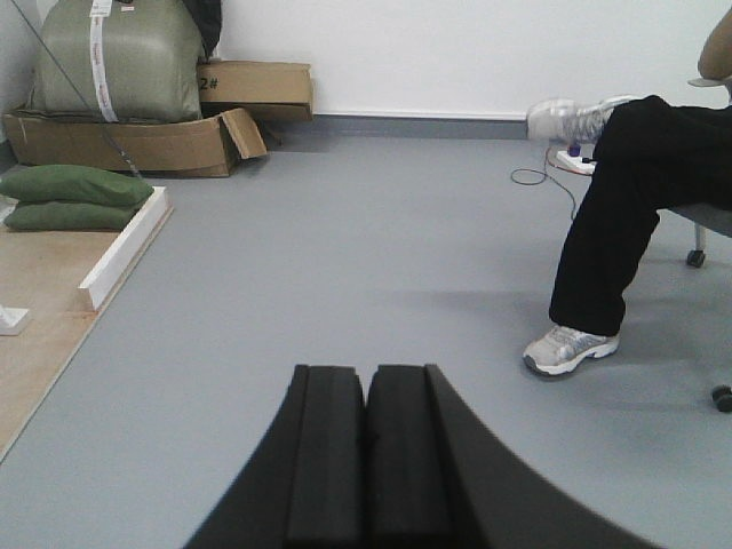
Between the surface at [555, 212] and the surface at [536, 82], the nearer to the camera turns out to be the surface at [555, 212].
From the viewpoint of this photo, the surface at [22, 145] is 2.3 m away.
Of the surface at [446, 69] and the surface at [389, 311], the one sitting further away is the surface at [446, 69].
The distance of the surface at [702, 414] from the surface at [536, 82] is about 1.8 m.
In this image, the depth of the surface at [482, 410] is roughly 1.3 m.
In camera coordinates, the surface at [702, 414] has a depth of 1.3 m.
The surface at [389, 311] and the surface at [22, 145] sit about 1.7 m from each other.
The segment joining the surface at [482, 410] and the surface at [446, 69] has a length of 1.8 m.
